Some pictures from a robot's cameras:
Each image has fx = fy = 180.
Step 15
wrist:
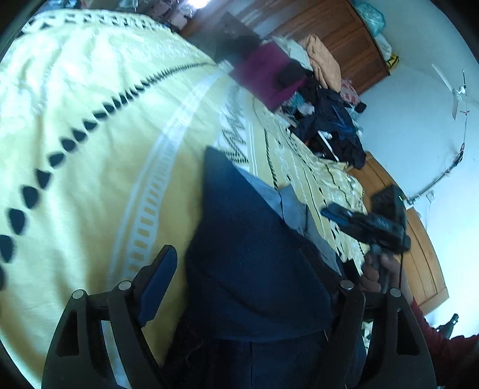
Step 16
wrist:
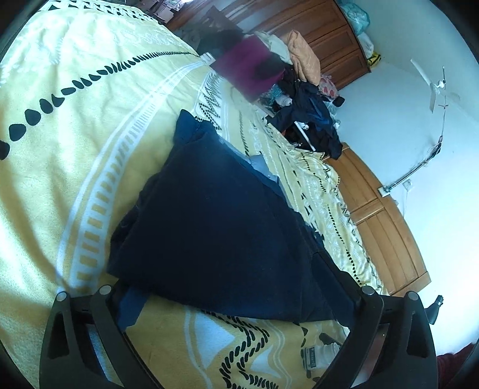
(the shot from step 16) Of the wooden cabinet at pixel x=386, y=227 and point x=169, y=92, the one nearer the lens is point x=169, y=92.
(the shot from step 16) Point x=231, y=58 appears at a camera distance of 43.0 in.
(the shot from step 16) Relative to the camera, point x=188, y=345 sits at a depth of 3.4 in.
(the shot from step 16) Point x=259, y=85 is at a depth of 51.3 in.
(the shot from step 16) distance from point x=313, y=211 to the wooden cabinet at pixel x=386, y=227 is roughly 32.0 in
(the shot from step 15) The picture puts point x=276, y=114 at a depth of 52.1 in.
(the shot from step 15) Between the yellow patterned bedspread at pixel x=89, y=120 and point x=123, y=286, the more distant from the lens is the yellow patterned bedspread at pixel x=89, y=120.
